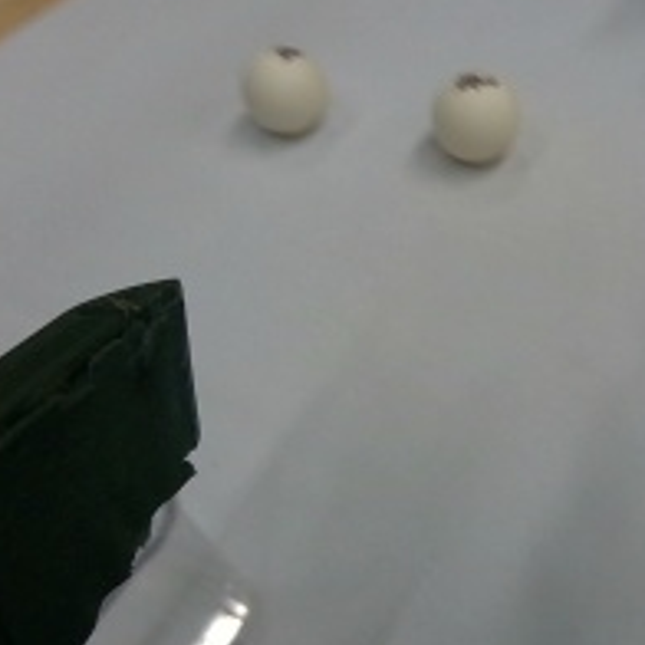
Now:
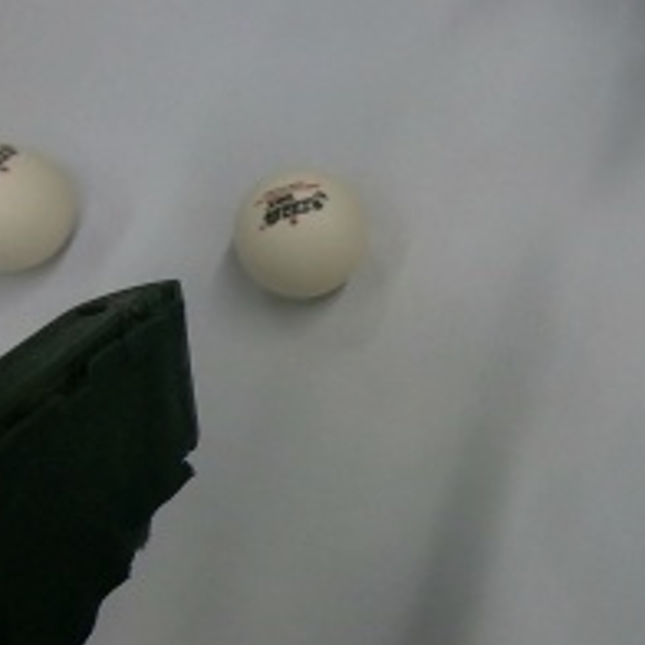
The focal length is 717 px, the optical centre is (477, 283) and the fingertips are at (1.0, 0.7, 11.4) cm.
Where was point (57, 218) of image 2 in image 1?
[315, 103]
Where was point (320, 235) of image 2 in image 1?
[493, 108]
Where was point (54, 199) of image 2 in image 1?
[315, 90]
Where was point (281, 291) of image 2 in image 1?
[458, 144]
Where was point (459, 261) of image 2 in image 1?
[581, 163]
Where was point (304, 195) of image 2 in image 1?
[485, 77]
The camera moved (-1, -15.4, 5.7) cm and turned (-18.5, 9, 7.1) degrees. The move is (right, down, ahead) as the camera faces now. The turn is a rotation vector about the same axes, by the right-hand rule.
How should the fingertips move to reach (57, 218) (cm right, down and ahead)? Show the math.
Match in image 1: (315, 103)
Lens distortion: small
Corrected for the turn = (315, 103) rotated by (18.5, -9, -7.1) degrees = (113, -159)
Parallax in y = -159 − 218 = -377 px
Pixels from centre = -159 − 283 = -442 px
Depth = (focal length × move down − pixels from centre × move ahead) / parallax = (717 × (-15.4) − (-442) × 5.7) / (-377) = (-11041.8 − (-2519.4)) / (-377) = -8522.4 / (-377) = 22.6 cm
Right of the camera = (x − centre x) × depth / focal length = (57 − 477) × 22.6 / 717 = -13.2 cm
Down from the camera = (y − centre y) × depth / focal length = (218 − 283) × 22.6 / 717 = -2.0 cm
From the fingertips = (right, down, depth) − fingertips = (-13.2, -2.0, 22.6) − (1.0, 0.7, 11.4) = (-14.2, -2.7, 11.2) cm
Between the fingers? no
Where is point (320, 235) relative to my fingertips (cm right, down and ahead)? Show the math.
Match in image 1: (493, 108)
Lens distortion: small
Corrected for the turn = (493, 108) rotated by (18.5, -9, -7.1) degrees = (331, -166)
Parallax in y = -166 − 235 = -401 px
Pixels from centre = -166 − 283 = -449 px
Depth = (focal length × move down − pixels from centre × move ahead) / parallax = (717 × (-15.4) − (-449) × 5.7) / (-401) = (-11041.8 − (-2559.3)) / (-401) = -8482.5 / (-401) = 21.2 cm
Right of the camera = (x − centre x) × depth / focal length = (320 − 477) × 21.2 / 717 = -4.6 cm
Down from the camera = (y − centre y) × depth / focal length = (235 − 283) × 21.2 / 717 = -1.4 cm
From the fingertips = (right, down, depth) − fingertips = (-4.6, -1.4, 21.2) − (1.0, 0.7, 11.4) = (-5.6, -2.1, 9.8) cm
Between the fingers? no
